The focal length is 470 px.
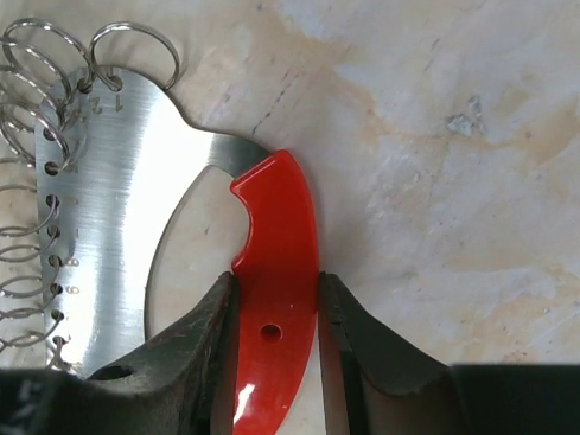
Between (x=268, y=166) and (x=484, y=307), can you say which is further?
(x=484, y=307)

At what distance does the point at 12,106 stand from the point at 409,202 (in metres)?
0.119

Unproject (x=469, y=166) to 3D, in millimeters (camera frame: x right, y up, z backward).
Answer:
(53, 15, -137)

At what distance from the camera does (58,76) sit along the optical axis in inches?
5.08

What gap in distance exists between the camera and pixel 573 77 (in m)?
0.128

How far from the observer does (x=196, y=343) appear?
88 millimetres

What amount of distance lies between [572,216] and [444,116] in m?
0.053

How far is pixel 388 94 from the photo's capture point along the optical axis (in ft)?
0.427

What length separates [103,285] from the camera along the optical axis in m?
0.152

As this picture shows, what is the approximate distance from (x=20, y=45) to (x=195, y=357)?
0.102 meters

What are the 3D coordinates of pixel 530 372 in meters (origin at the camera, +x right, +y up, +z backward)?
(0.018, -0.011, -0.034)

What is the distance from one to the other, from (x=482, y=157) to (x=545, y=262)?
43 mm

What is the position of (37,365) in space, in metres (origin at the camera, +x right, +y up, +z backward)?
(-0.089, -0.052, -0.164)

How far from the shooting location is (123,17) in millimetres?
123

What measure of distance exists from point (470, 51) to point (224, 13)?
0.067m

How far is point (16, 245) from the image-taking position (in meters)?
0.147

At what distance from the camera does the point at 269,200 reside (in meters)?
0.136

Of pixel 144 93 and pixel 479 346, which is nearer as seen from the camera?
pixel 144 93

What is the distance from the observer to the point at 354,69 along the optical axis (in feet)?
0.420

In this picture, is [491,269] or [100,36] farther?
[491,269]

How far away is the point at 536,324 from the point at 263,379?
95 millimetres
